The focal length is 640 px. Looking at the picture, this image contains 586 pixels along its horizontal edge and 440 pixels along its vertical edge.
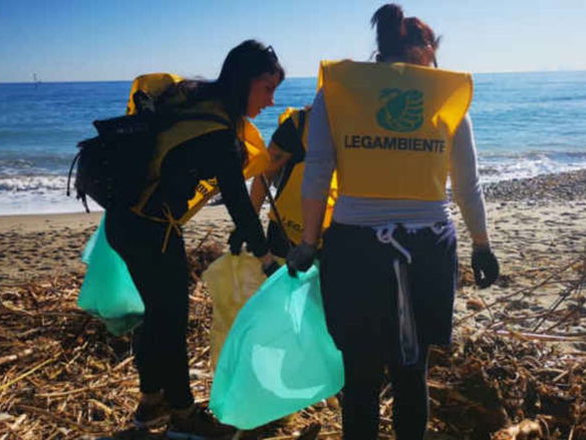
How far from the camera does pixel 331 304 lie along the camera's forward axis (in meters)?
2.17

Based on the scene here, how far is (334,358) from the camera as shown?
8.40 ft

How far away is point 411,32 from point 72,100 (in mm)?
63078

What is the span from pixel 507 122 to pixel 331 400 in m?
31.5

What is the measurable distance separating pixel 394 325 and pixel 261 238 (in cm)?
75

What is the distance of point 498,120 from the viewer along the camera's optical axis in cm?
3389

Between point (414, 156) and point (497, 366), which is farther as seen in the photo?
point (497, 366)

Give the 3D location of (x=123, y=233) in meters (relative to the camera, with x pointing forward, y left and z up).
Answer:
(2.67, 0.70, -0.06)

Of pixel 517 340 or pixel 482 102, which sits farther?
pixel 482 102

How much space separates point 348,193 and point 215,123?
68cm

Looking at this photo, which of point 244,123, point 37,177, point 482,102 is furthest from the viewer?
point 482,102

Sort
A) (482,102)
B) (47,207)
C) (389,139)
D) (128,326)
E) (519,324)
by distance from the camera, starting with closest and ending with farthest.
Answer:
(389,139)
(128,326)
(519,324)
(47,207)
(482,102)

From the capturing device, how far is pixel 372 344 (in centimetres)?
213

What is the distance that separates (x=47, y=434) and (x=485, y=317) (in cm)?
293

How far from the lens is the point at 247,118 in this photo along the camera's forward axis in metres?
2.72

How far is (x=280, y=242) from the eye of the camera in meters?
3.03

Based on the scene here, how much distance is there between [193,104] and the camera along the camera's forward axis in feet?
8.32

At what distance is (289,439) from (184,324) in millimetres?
683

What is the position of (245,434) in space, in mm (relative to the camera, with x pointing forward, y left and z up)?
(2869, 211, -954)

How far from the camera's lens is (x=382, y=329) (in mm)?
2125

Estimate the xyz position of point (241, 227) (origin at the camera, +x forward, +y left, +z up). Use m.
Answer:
(2.60, 0.21, -0.03)

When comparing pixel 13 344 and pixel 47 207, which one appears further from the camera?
pixel 47 207

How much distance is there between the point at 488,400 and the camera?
2.83 meters
